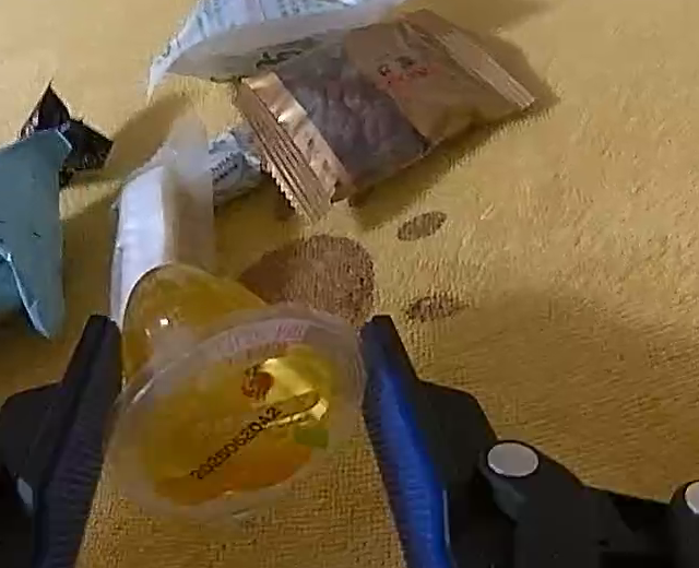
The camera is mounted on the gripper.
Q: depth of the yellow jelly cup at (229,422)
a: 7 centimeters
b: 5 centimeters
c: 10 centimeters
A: c
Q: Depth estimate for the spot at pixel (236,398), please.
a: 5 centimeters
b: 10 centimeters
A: b
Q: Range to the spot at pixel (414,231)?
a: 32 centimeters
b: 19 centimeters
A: b
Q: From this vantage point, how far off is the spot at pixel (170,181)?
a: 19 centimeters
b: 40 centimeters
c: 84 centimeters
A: a
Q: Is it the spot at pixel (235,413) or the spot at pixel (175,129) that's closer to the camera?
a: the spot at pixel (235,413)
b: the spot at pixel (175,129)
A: a
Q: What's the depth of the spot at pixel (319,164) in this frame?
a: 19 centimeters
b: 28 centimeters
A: a
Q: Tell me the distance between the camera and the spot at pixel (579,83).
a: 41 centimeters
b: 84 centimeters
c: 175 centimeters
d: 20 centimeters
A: d
